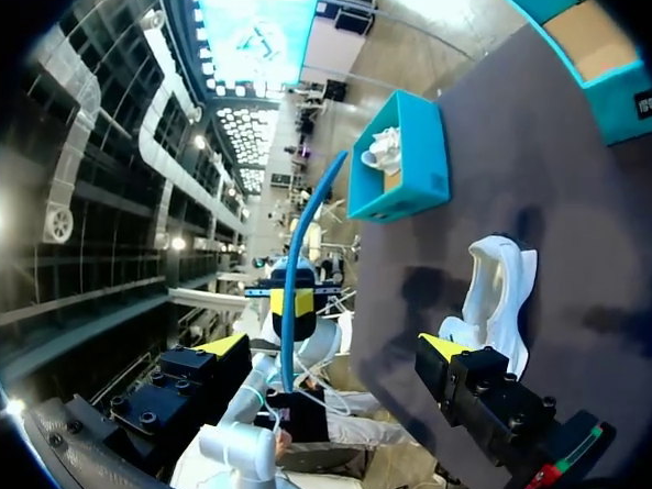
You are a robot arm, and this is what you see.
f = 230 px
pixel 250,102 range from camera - 6.0 m
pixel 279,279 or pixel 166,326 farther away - pixel 166,326
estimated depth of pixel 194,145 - 6.1 m
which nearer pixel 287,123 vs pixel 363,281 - pixel 363,281
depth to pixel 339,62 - 4.3 m
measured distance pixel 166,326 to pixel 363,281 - 7.3 m
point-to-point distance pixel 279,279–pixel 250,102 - 7.6 m
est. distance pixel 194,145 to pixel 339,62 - 5.0 m
